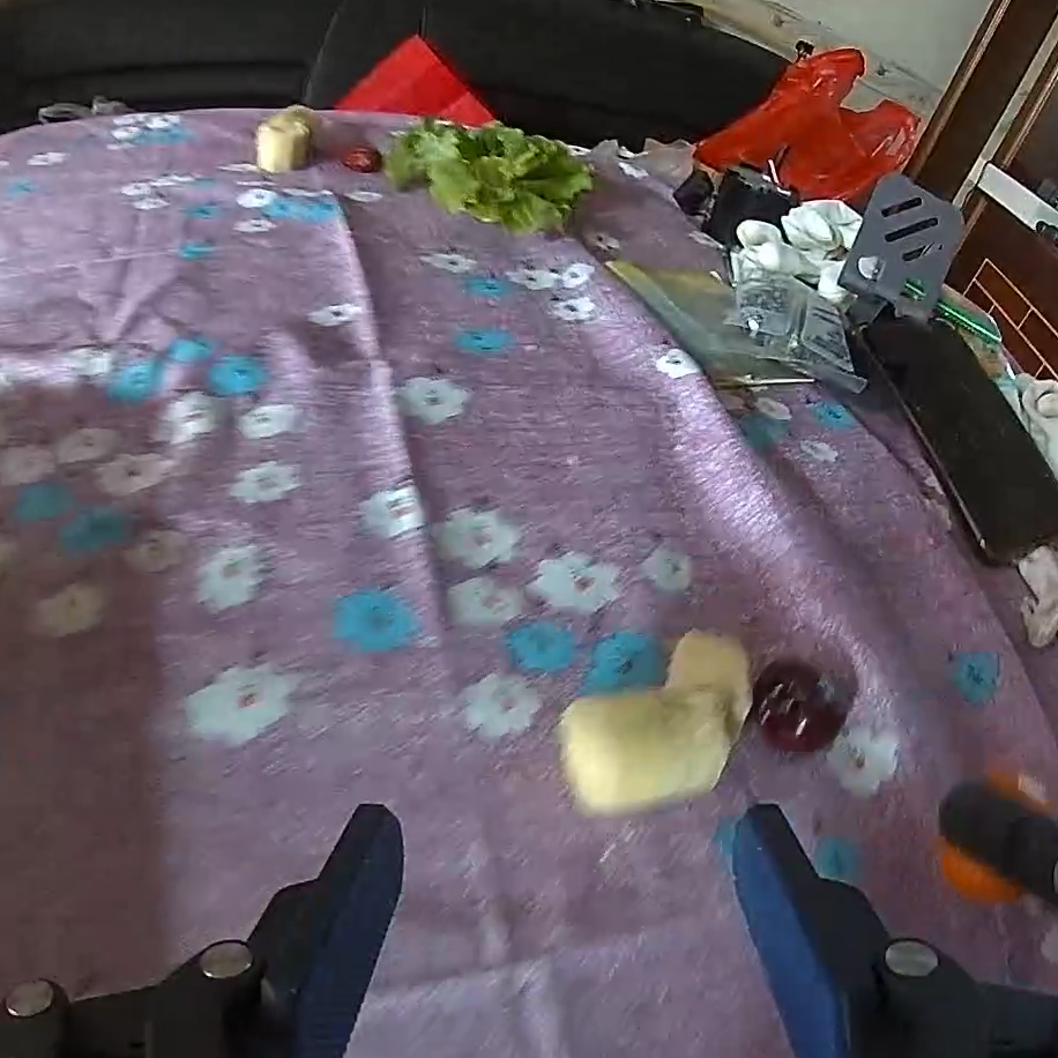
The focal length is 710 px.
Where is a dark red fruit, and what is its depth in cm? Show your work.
Location: (792, 706)
Edge pixels: (774, 747), (819, 666)
Apparent span = √((819 - 774)² + (747 - 666)²) = 93 px
True span ≈ 2.8 cm
Distance from the camera = focal length · true span / apparent span = 710 · 2.8 / 93 = 21.4 cm
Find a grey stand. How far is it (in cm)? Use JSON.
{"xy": [902, 243], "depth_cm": 31.5}
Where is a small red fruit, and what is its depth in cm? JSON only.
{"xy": [360, 158], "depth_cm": 36.8}
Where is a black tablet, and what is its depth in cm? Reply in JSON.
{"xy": [968, 433], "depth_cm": 32.8}
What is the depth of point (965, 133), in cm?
107.0
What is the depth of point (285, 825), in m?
0.154
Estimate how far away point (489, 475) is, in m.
0.236
